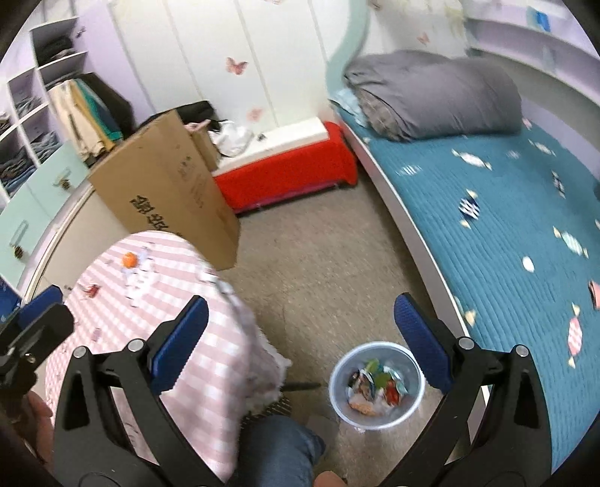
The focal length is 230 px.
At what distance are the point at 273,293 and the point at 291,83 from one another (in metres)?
1.208

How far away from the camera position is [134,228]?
0.960 m

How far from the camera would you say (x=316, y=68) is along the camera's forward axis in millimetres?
1147

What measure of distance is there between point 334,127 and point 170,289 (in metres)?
1.337

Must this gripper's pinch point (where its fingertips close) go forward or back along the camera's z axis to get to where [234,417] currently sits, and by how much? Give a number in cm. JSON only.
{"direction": "forward", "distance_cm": 2.3}

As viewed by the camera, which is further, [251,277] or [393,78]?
[251,277]

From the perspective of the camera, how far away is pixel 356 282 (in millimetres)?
972

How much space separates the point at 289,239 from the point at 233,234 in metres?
0.333

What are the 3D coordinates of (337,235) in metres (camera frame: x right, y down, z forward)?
(0.181, 0.025, 1.182)

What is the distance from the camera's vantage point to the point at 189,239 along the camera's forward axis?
104.8 cm

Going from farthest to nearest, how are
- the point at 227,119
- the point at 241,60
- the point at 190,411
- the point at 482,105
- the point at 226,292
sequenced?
the point at 227,119, the point at 241,60, the point at 482,105, the point at 226,292, the point at 190,411

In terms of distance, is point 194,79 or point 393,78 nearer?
point 393,78

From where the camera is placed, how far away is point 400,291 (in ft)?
2.888

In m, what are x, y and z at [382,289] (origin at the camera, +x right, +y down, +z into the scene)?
(0.338, 0.248, 0.913)

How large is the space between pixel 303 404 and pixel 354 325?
0.373 metres

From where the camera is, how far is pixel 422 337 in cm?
7.9

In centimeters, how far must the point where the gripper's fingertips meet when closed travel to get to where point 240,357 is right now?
11.7

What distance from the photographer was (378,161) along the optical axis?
0.841m

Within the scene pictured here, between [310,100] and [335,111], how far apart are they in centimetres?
17.3

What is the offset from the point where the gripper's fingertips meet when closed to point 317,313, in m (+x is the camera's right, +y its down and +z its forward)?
(0.065, 0.309, 0.794)

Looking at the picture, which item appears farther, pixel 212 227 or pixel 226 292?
pixel 212 227

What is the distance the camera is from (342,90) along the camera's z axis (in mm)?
1194

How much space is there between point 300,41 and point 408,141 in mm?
878

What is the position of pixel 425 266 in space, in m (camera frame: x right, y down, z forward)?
(0.342, 0.099, 0.569)

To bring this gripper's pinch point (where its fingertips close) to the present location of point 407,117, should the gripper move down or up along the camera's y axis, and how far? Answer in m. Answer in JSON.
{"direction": "up", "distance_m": 0.476}

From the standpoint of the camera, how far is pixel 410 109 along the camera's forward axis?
2.406ft

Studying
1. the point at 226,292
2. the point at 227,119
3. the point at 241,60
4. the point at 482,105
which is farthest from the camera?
the point at 227,119
